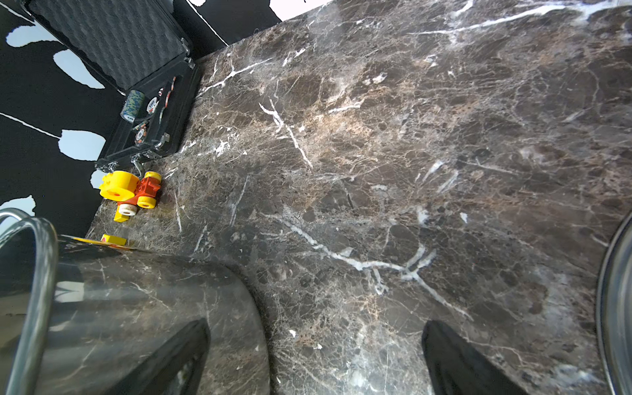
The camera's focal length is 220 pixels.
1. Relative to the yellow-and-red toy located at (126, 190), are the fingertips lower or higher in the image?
lower
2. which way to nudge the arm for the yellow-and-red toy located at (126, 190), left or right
left
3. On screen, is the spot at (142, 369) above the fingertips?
no
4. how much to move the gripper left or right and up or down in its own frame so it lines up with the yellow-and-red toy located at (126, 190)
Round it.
left: 33 centimeters, then down: 6 centimeters
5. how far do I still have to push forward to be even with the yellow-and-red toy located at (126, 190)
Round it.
approximately 29 centimeters
